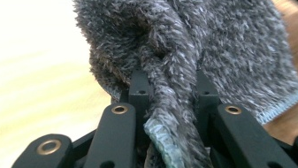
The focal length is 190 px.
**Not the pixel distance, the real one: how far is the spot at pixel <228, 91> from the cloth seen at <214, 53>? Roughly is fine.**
27 millimetres

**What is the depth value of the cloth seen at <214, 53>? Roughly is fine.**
125 millimetres

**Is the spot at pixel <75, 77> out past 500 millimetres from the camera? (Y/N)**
N

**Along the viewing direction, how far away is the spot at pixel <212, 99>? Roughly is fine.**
84 millimetres

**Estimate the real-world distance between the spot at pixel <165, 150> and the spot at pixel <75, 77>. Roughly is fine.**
209 millimetres

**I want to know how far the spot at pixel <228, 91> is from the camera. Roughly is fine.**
123 millimetres

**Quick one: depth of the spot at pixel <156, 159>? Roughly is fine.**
80 millimetres

